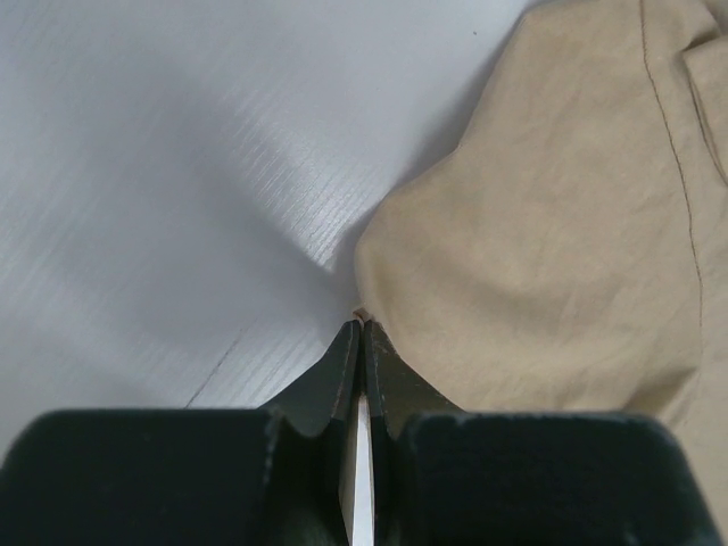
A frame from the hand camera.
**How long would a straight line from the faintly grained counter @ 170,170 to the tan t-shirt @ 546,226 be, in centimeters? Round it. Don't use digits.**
Fourteen centimetres

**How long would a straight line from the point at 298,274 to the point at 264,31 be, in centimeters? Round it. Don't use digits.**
Eight centimetres

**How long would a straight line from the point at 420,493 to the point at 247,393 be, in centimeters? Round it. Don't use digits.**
Fourteen centimetres

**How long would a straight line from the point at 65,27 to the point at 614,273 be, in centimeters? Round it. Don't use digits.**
Twenty-one centimetres

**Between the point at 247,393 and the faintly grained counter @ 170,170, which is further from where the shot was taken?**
The point at 247,393

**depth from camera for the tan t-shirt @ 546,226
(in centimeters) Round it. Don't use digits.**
Eighteen centimetres

